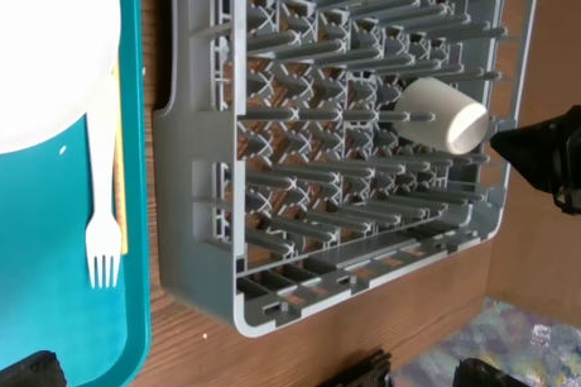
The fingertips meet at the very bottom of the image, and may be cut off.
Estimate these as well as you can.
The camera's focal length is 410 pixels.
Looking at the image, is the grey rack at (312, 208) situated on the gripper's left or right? That's right.
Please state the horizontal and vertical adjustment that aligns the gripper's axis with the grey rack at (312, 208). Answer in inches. Shift 2 in right and 4 in down.
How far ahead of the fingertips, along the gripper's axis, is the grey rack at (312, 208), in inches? Still 14 in.
